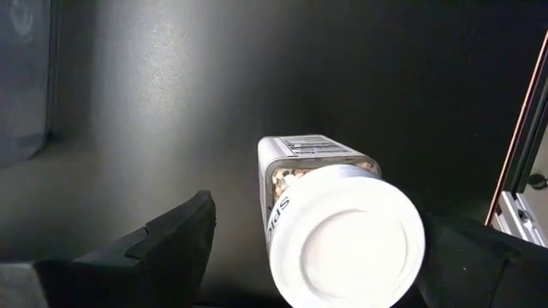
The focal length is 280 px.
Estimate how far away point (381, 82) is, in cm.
17.7
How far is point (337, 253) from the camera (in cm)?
7.7
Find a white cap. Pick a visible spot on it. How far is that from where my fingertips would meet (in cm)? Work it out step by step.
Where the fingertips would meet: at (302, 205), depth ≈ 11.0 cm
White cap: at (347, 251), depth ≈ 7.7 cm
Forward = object depth - fingertip depth = 7.7 - 11.0 = -3.3 cm
Right of the fingertips ≈ 1.0 cm
Down from the fingertips ≈ 0.7 cm
Straight-line distance = √(forward² + right² + down²) = √((-3.3)² + 1.0² + 0.7²) = 3.5 cm
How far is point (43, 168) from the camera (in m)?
0.16
